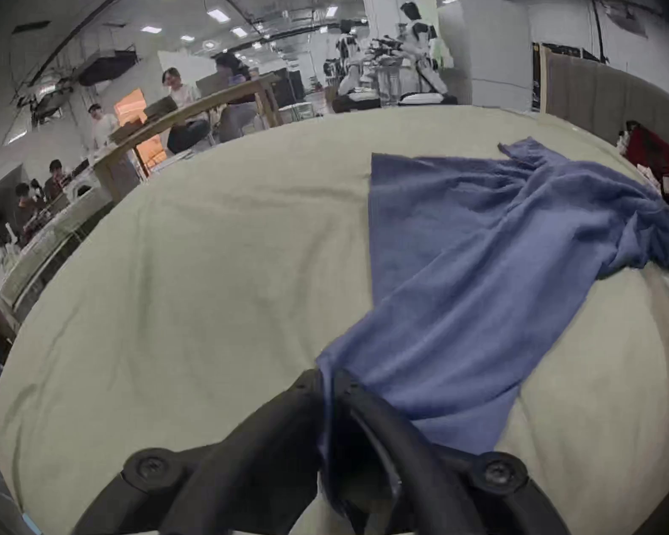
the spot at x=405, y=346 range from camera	120 mm
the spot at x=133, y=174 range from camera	1798 mm
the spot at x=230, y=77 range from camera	1366 mm
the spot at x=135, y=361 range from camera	148 mm
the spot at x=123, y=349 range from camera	158 mm
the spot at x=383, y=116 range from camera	656 mm
